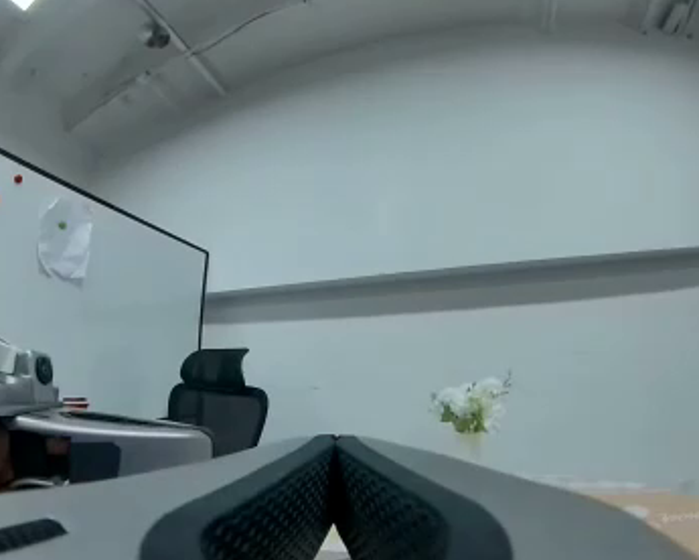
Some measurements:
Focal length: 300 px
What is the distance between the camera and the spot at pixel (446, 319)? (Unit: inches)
50.7 in
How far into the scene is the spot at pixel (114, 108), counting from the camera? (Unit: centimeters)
194.9 cm
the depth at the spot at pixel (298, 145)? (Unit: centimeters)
161.1 cm
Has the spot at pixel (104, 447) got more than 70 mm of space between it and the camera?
yep
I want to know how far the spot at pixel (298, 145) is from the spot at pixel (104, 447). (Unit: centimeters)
172.6 cm
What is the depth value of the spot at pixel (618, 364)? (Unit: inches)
40.2 in
